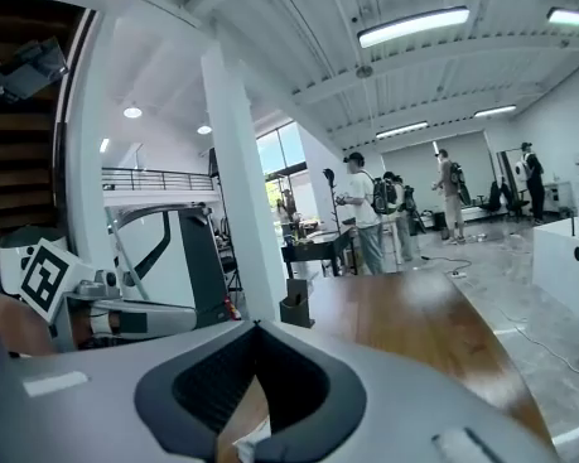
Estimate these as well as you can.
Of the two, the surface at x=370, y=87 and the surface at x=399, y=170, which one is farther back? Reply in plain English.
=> Looks like the surface at x=399, y=170.
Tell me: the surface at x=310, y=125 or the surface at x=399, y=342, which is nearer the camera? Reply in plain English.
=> Looks like the surface at x=399, y=342.
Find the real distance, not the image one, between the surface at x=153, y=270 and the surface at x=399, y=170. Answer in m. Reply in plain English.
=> About 5.76 m.
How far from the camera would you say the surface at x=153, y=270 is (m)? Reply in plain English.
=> About 0.95 m from the camera.
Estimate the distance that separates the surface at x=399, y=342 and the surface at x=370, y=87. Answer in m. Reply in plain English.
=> Estimated: 3.46 m.
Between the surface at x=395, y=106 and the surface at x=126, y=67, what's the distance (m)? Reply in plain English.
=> I get 5.34 m.
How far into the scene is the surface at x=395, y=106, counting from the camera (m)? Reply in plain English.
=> Maybe 3.21 m.
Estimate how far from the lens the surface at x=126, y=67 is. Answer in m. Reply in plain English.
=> Roughly 2.11 m from the viewpoint.
